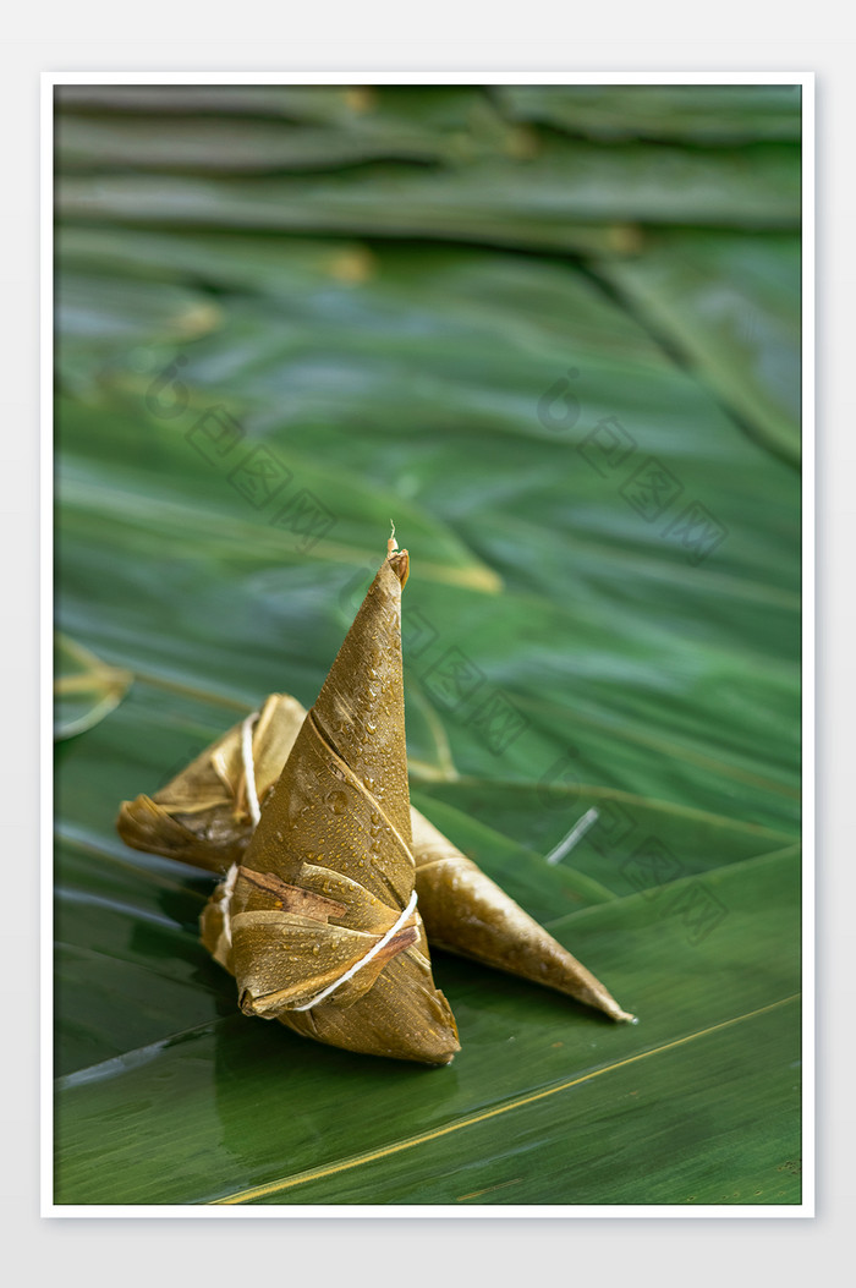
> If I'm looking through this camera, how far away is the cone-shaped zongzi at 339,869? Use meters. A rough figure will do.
It's about 0.34 m away.
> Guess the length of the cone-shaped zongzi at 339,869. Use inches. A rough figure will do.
That's around 5 in.
